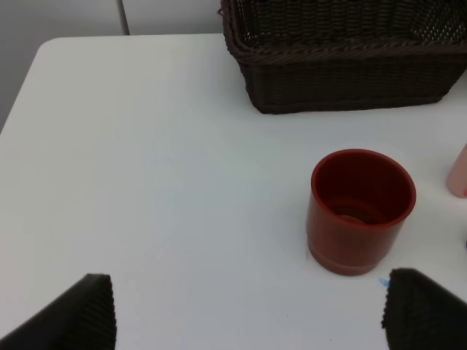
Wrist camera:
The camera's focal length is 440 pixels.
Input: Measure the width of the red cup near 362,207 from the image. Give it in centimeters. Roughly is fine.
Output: 8 cm
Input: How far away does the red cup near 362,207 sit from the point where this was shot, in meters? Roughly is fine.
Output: 0.44 m
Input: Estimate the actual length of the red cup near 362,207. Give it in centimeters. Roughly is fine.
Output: 11 cm
